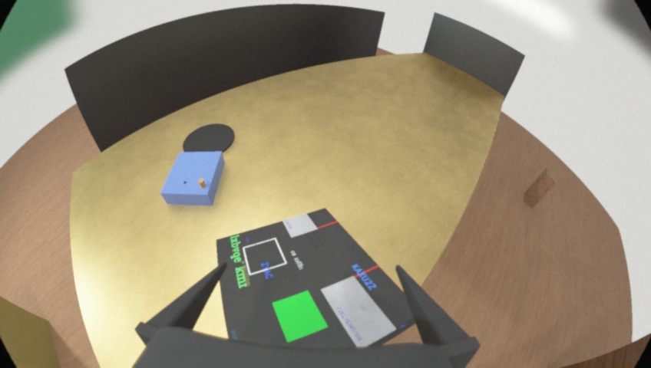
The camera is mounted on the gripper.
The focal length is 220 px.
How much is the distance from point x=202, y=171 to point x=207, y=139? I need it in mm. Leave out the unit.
99
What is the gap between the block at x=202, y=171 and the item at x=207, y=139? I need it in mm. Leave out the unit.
8
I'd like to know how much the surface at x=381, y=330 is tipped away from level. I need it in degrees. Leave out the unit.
24
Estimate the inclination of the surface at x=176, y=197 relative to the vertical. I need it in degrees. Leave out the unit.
2
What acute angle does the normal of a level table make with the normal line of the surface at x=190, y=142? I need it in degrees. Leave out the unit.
0
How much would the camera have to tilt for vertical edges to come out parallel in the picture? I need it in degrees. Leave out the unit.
48
